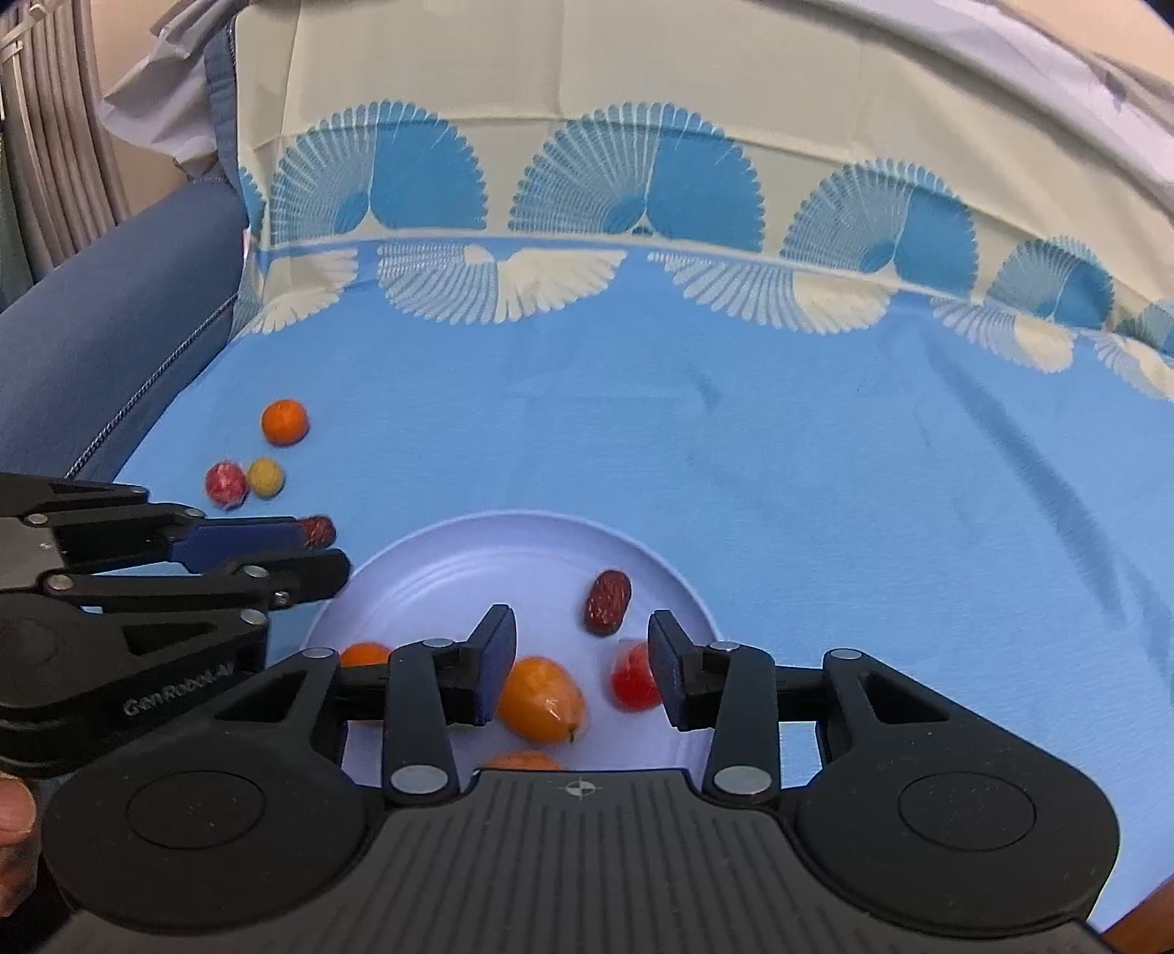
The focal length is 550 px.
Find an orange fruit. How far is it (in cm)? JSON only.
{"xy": [541, 698], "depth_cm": 20.9}
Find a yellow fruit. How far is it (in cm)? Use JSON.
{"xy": [265, 478], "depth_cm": 32.6}
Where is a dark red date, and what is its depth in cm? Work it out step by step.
Position in the image: (607, 602)
Edge pixels: (596, 635), (617, 571)
Span in pixels = sqrt((617 - 596)^2 + (635 - 571)^2) = 67 px
True span ≈ 3.3 cm
Distance from the camera = focal length * true span / span in pixels = 550 * 3.3 / 67 = 27.1 cm
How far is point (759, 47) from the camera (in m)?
0.409
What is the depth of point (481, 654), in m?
0.106
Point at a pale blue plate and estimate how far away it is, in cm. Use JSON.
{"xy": [456, 558], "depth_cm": 28.7}
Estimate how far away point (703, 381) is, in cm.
41.0
